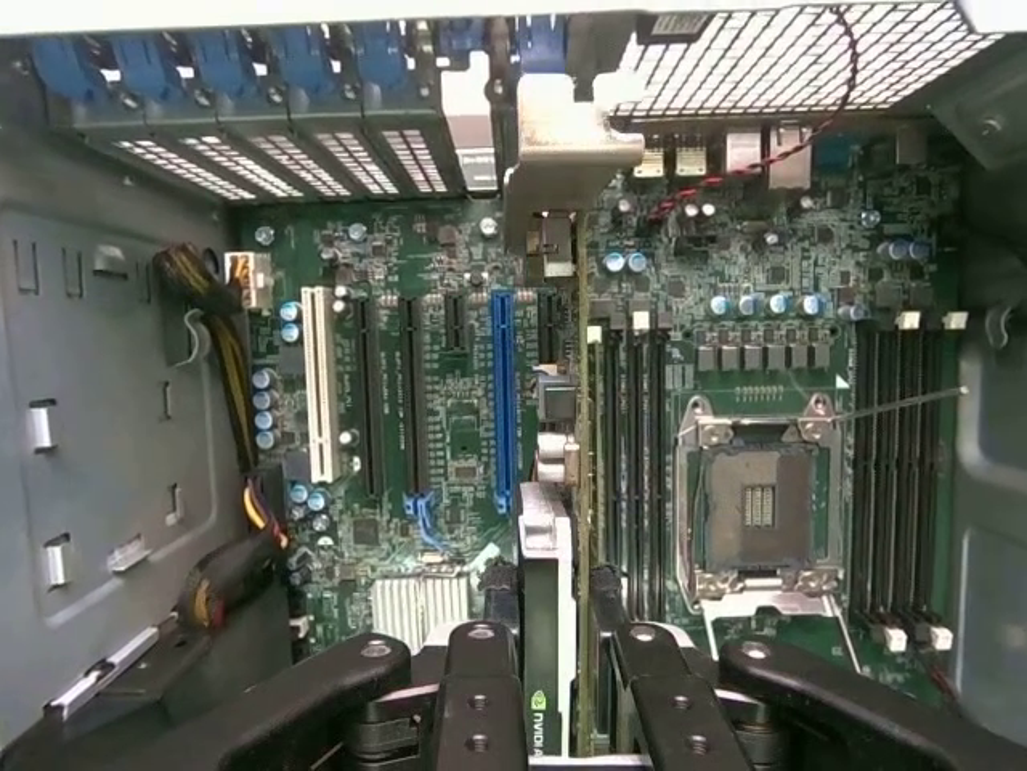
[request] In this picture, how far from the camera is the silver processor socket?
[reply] About 11.4 inches.
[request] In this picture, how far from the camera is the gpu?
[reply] About 5.2 inches.
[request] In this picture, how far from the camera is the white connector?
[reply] About 10.8 inches.
